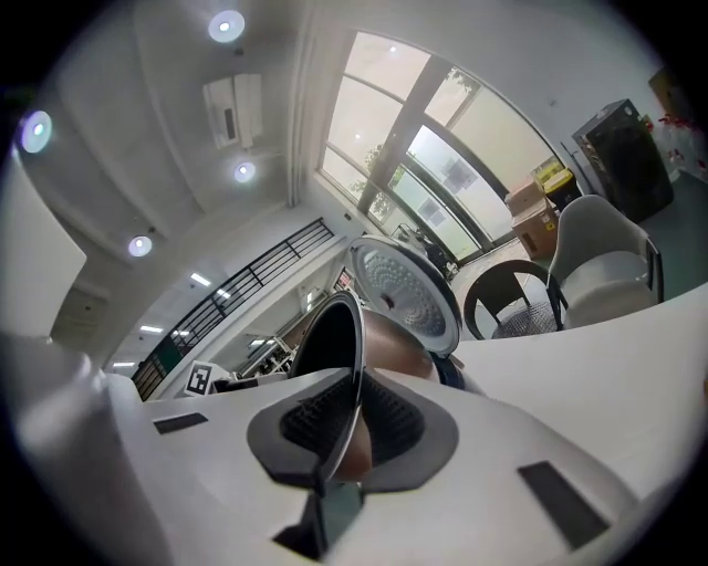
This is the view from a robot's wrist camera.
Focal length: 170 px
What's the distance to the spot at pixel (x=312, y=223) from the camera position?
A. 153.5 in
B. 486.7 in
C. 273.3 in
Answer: C.
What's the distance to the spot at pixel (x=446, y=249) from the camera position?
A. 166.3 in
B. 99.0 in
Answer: A.
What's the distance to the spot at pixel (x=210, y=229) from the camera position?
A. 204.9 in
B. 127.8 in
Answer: A.
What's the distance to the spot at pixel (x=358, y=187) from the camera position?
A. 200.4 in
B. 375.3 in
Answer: A.
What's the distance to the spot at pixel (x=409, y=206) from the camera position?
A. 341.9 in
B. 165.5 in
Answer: B.
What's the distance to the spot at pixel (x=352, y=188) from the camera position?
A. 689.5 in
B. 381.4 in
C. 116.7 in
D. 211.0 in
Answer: D.
